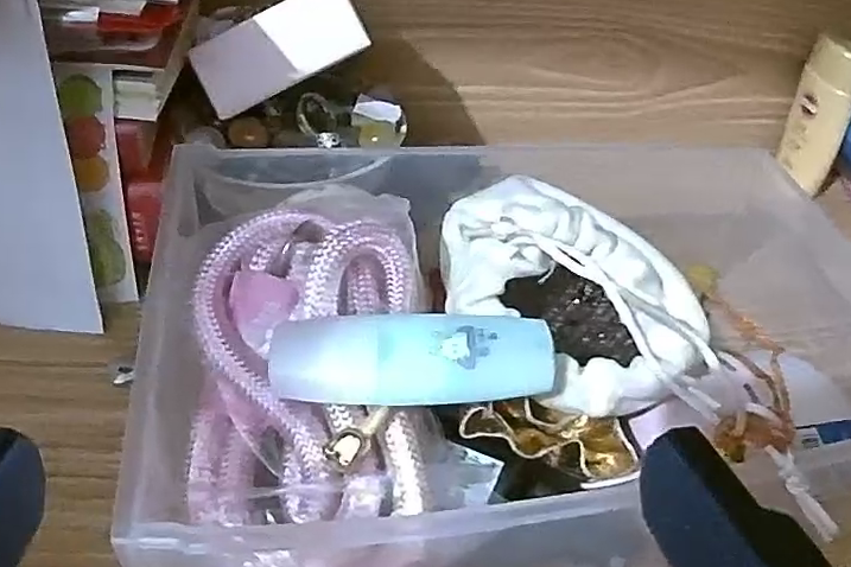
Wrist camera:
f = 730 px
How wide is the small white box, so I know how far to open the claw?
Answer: Around 0.034 m
